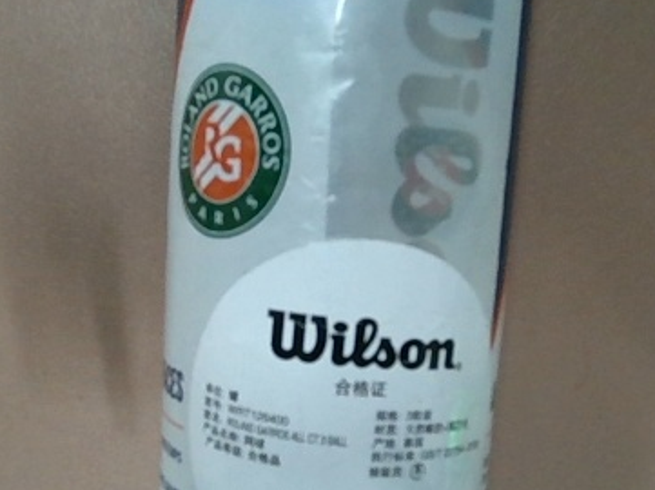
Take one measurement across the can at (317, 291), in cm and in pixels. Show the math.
Real size ≈ 6.7 cm
Edges: (165, 283), (500, 302)
Apparent size = sqrt((500 - 165)^2 + (302 - 283)^2) = 336 px
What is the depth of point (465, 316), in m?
0.13
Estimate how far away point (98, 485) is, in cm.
20.4
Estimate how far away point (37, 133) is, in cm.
19.1
